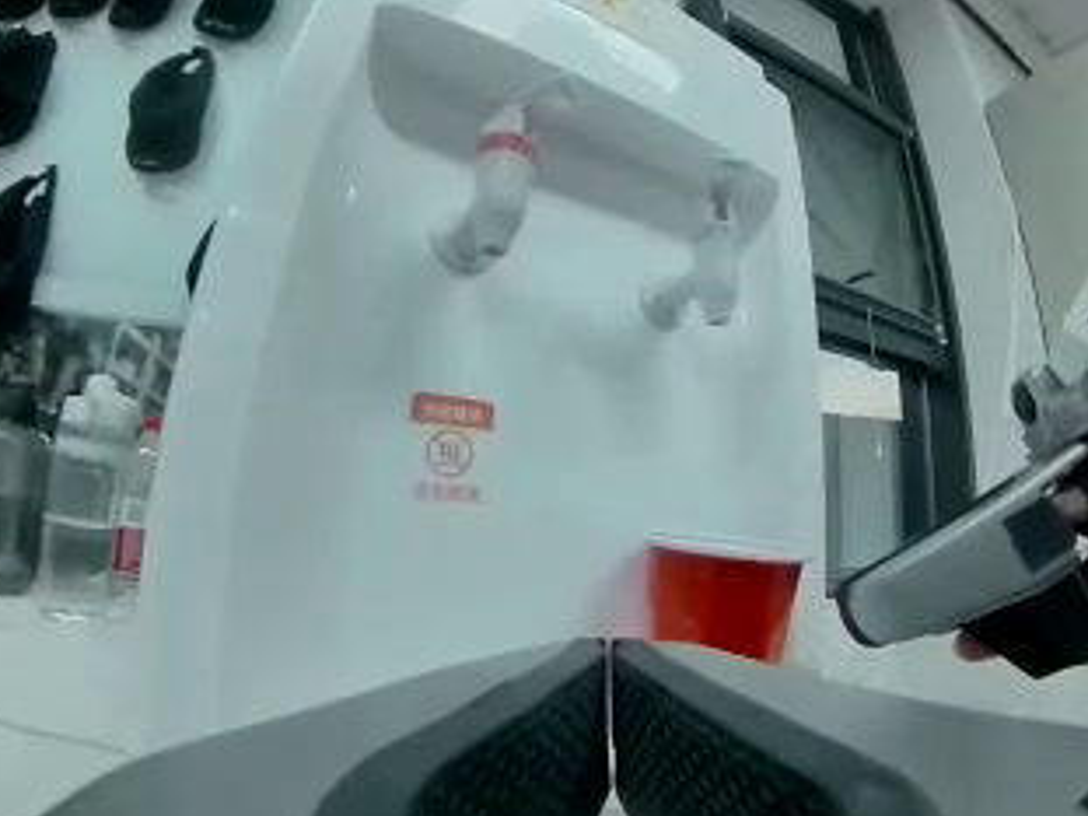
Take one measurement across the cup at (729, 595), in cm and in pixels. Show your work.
Actual size ≈ 6.3 cm
Edge pixels: (648, 579), (788, 608)
Size in the image = √((788 − 648)² + (608 − 579)²) = 143 px
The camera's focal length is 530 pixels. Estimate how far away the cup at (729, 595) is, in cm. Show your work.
Distance from the camera = focal length × actual size ÷ size in the image = 530 × 6.3 ÷ 143 = 23.3 cm
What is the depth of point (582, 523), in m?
0.224
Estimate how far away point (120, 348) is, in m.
0.658
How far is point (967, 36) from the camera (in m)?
1.630
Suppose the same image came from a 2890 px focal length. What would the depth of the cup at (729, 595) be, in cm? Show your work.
Distance from the camera = focal length × actual size ÷ size in the image = 2890 × 6.3 ÷ 143 = 127.3 cm
